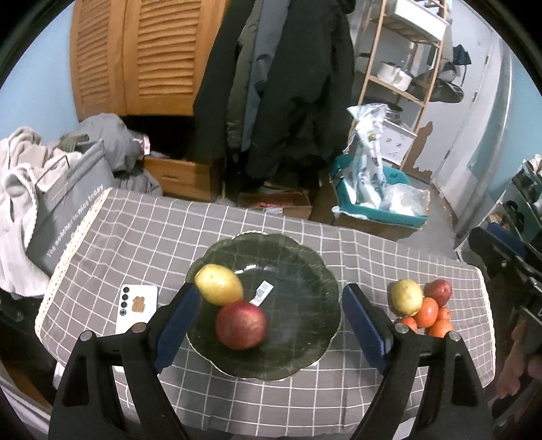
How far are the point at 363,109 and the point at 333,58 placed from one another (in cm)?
17.5

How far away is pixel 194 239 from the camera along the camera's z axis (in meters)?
0.386

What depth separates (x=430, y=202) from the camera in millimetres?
1380

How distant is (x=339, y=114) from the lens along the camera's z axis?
522 mm

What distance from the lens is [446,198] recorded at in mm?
1405

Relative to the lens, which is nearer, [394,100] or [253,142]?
[253,142]

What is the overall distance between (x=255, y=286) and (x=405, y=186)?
0.587 metres

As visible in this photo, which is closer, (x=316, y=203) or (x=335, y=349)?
(x=335, y=349)

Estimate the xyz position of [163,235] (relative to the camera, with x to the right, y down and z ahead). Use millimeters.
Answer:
(-213, 15, 377)

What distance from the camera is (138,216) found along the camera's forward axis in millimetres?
384

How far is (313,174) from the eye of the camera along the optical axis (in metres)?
0.859

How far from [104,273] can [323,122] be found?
2.231 feet

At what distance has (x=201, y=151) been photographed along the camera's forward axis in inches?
23.66

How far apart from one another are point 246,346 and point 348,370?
16.2 cm

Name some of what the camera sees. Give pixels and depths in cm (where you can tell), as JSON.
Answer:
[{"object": "red apple", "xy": [241, 326], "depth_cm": 24.5}, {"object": "yellow pear", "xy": [218, 285], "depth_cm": 28.4}, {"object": "grey checked tablecloth", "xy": [152, 229], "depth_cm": 37.8}, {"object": "dark green scalloped plate", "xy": [304, 267], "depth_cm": 35.1}, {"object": "teal bin", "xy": [379, 206]}, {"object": "white phone", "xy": [137, 308], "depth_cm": 27.3}]

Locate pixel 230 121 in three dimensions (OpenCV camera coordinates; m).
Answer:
(-0.111, -0.306, 0.534)

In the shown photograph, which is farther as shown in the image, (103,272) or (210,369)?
(103,272)

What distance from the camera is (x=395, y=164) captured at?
758mm
